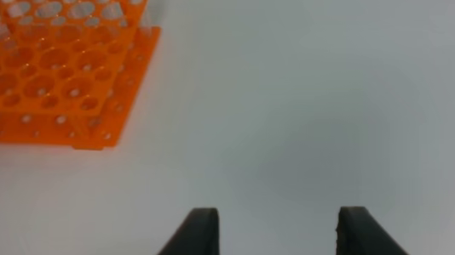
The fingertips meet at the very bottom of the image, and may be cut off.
What left-right shift would put the TCP in line with the test tube rack near (65, 76) (cm)?
Answer:
For the test tube rack near (65, 76): 17.4 cm to the left.
Ignoring left-right and up-down, how far ahead of the fingers along the gripper's pointing direction is the test tube rack near (65, 76) (cm)?
Answer:
Around 33.9 cm forward.
